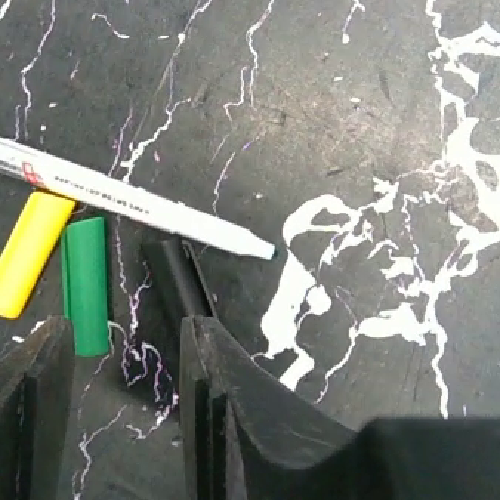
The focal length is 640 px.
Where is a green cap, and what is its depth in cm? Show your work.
Position in the image: (83, 244)
Edges: (82, 221), (88, 356)
Apparent size = √((88 − 82)² + (356 − 221)²) = 135 px
True size ≈ 4.1 cm
Depth = focal length × true size / apparent size = 640 × 4.1 / 135 = 19.4 cm
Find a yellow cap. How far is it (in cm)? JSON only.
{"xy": [48, 210], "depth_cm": 19.3}
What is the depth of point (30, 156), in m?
0.195
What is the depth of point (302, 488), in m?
0.056
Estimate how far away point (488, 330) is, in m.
0.185
